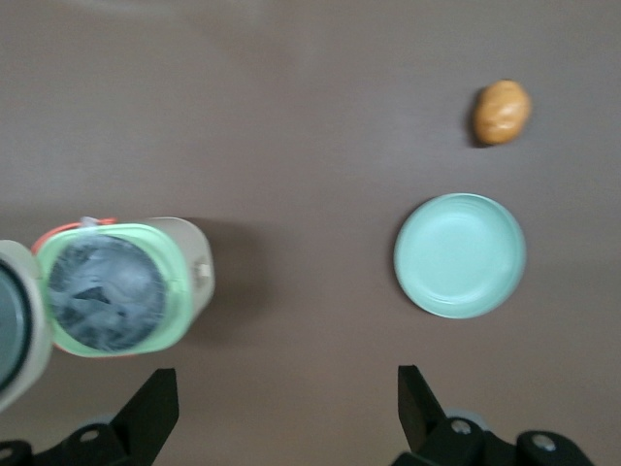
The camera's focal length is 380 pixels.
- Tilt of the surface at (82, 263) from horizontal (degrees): 8
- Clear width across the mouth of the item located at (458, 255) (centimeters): 19
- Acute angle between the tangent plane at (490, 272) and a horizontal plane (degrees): 8
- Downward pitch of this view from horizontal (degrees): 82
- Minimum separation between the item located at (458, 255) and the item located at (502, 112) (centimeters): 8
